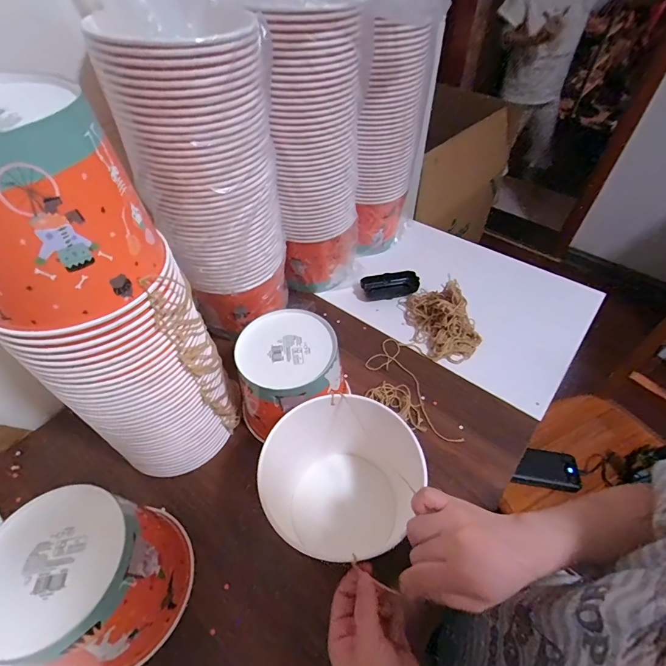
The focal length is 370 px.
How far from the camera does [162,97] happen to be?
13.64 inches

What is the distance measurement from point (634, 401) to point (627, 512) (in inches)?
27.96

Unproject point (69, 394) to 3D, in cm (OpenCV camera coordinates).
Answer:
(-26.6, 6.2, 36.9)

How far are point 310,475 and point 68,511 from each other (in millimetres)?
259

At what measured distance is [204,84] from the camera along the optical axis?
34.5cm

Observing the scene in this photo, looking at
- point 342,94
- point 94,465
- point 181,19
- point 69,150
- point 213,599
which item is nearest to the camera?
point 69,150

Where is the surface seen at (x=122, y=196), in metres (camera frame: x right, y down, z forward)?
(-0.163, -0.105, 0.283)

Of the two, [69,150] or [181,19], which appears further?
[181,19]

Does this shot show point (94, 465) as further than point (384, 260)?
No

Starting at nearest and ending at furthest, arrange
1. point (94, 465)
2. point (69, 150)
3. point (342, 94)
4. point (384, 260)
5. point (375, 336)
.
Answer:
point (69, 150)
point (342, 94)
point (94, 465)
point (375, 336)
point (384, 260)

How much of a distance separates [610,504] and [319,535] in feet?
1.00

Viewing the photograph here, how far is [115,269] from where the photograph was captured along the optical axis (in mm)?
285

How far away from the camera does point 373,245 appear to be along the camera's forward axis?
2.605 feet

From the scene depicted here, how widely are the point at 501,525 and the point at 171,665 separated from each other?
355mm

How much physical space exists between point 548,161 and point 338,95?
2.03m

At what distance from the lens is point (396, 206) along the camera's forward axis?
73.7 centimetres

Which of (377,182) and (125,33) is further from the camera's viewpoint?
(377,182)

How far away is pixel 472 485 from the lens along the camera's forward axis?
47.9 cm

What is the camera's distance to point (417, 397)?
569 millimetres

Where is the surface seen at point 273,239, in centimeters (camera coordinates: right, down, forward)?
(-8.7, -13.6, 53.4)

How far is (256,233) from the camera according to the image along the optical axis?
1.601 feet

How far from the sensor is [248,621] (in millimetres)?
394

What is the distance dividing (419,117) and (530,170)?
1875 millimetres
